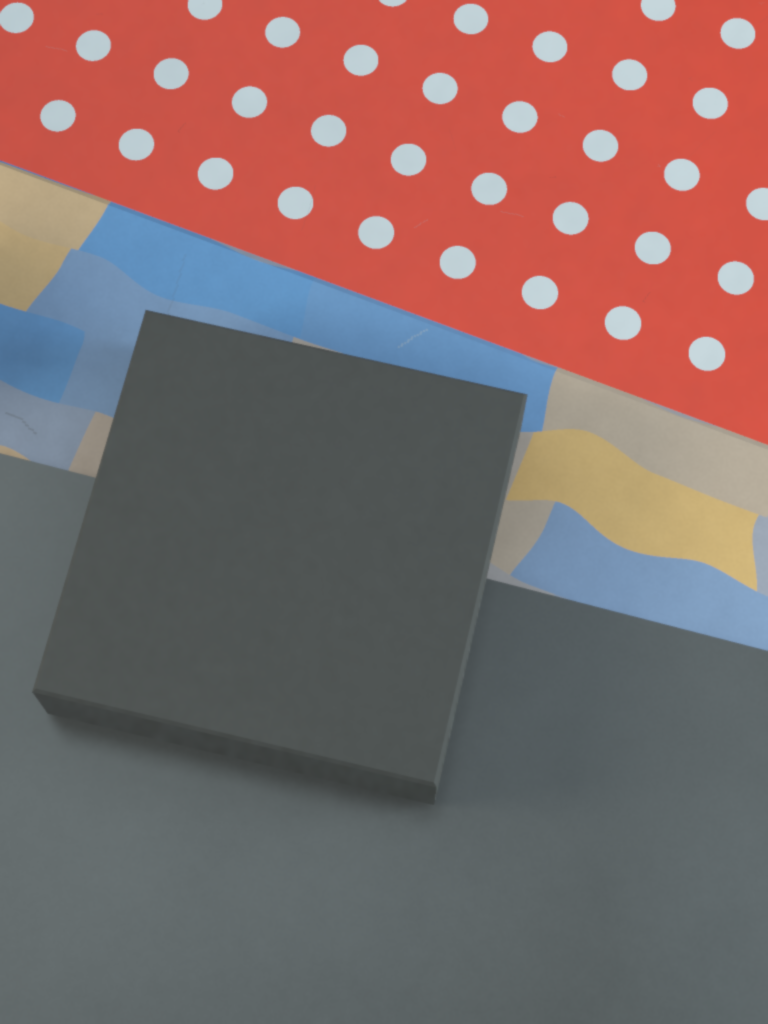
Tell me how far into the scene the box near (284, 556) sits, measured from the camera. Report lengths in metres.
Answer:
0.460 metres
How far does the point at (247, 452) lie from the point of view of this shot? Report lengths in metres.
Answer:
0.468 metres
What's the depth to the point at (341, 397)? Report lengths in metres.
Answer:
0.472 metres
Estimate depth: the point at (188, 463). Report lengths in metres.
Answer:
0.467 metres
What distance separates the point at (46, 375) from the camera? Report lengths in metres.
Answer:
0.500 metres
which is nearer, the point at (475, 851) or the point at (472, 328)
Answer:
The point at (475, 851)
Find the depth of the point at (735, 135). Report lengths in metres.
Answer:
1.379 metres
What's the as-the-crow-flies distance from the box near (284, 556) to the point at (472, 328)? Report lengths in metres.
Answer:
0.889 metres
